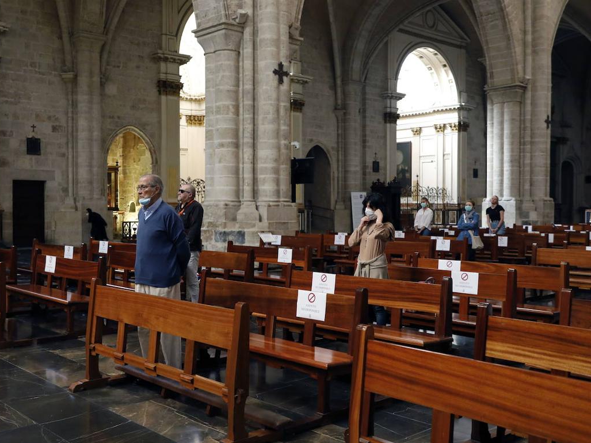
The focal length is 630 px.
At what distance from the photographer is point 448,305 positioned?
5.05 metres

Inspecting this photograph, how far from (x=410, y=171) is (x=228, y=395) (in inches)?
1266

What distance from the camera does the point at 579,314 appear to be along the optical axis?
444 cm

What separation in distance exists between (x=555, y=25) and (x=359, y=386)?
888 inches

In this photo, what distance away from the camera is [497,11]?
20723 millimetres

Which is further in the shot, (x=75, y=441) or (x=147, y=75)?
(x=147, y=75)

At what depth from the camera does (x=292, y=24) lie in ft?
45.8

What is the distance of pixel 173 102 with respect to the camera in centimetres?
2367

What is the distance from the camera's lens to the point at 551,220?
22.0 metres

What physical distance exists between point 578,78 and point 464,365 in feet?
139

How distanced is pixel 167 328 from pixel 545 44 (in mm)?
20634

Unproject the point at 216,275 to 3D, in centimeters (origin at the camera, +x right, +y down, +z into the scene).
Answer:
(-115, 79, 908)

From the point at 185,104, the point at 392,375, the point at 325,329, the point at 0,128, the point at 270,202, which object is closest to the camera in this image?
the point at 392,375

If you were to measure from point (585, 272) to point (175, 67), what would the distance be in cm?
1754

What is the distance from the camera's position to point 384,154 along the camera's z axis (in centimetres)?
2848

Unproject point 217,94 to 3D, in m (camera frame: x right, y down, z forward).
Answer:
(-1.69, -2.74, 13.44)

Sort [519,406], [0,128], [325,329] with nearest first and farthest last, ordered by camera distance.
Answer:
1. [519,406]
2. [325,329]
3. [0,128]

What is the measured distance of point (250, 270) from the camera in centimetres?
768

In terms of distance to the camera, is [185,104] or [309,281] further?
[185,104]

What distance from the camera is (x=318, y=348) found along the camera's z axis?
482cm

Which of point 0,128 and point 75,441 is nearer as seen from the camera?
point 75,441

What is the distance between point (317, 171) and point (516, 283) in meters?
21.8

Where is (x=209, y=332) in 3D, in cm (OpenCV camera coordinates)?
(-57, 74, 414)
